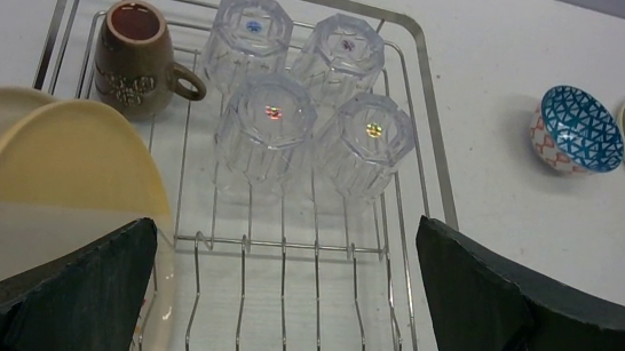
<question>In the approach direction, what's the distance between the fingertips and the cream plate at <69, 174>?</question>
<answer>0.079 metres</answer>
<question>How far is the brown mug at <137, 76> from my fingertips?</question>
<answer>0.254 metres</answer>
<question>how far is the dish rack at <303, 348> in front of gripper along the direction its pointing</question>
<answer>0.062 metres</answer>
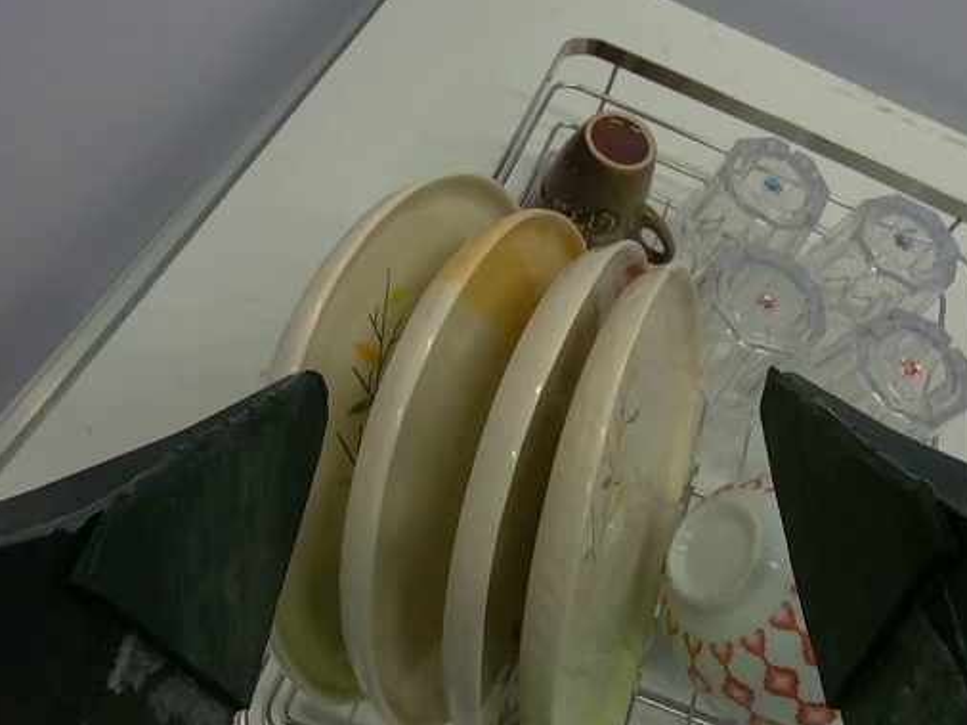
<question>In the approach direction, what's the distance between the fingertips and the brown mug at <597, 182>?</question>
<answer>0.238 metres</answer>
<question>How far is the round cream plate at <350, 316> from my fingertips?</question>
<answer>0.112 metres</answer>
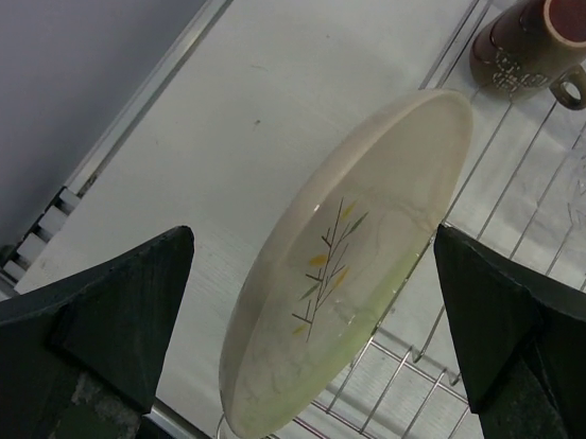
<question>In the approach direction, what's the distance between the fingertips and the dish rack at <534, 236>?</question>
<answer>0.116 metres</answer>
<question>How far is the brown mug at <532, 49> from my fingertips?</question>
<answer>0.206 metres</answer>
